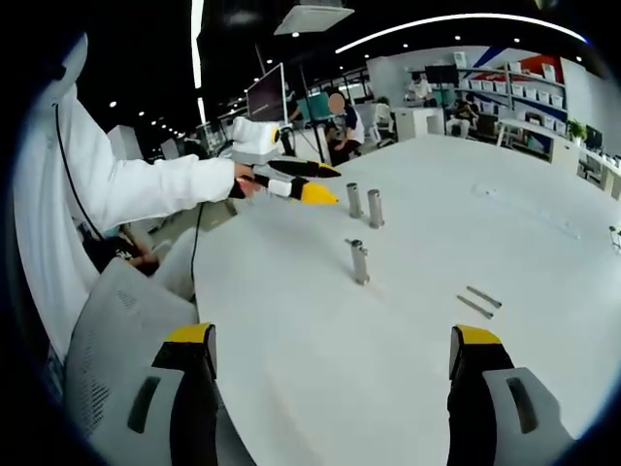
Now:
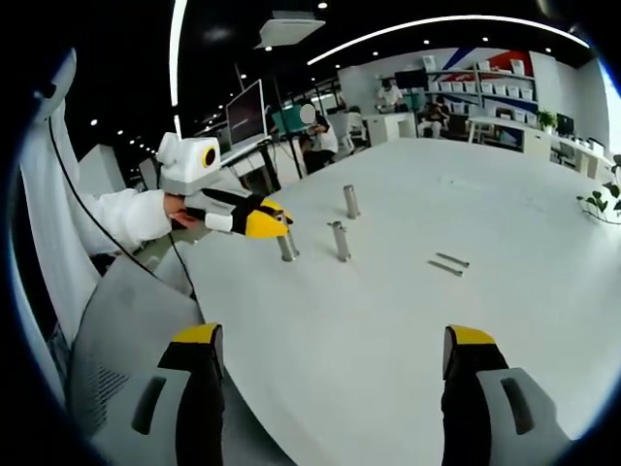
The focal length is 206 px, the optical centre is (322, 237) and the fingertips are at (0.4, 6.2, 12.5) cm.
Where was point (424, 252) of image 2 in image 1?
[452, 284]
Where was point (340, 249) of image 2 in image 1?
[357, 271]
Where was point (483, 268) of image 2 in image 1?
[515, 310]
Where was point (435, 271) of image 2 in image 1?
[464, 309]
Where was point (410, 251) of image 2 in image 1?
[436, 279]
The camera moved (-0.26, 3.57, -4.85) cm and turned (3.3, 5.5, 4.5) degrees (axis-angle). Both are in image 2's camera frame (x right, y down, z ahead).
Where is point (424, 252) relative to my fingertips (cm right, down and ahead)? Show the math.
Match in image 1: (452, 284)
Lens distortion: too large to triangulate
Estimated depth ≈ 27.3 cm
Right of the camera ≈ 14.8 cm
Down from the camera ≈ 2.2 cm
Offset = (right, down, depth) - fingertips = (14.8, 2.2, 27.3) - (0.4, 6.2, 12.5) = (14.4, -4.0, 14.8) cm
Would closing now pinch that exact spot? no
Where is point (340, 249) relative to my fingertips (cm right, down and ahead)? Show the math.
Match in image 1: (357, 271)
Lens distortion: small
With the camera's turn undone = (357, 271) rotated by (-3.3, -5.5, -4.5) degrees = (340, 281)
Parallax in y = 281 - 249 = 32 px
Pixels from centre = 281 - 237 = 44 px
Depth = (focal length · move down - pixels from centre · move ahead) / parallax = (206 · 3.57 - 44 · (-4.85)) / 32 = (735.42 - (-213.4)) / 32 = 948.82 / 32 = 29.7 cm
Right of the camera = (x - centre x) · depth / focal length = (340 - 322) · 29.7 / 206 = 2.6 cm
Down from the camera = (y - centre y) · depth / focal length = (249 - 237) · 29.7 / 206 = 1.7 cm
Offset = (right, down, depth) - fingertips = (2.6, 1.7, 29.7) - (0.4, 6.2, 12.5) = (2.2, -4.5, 17.2) cm
Would closing now pinch that exact spot? no
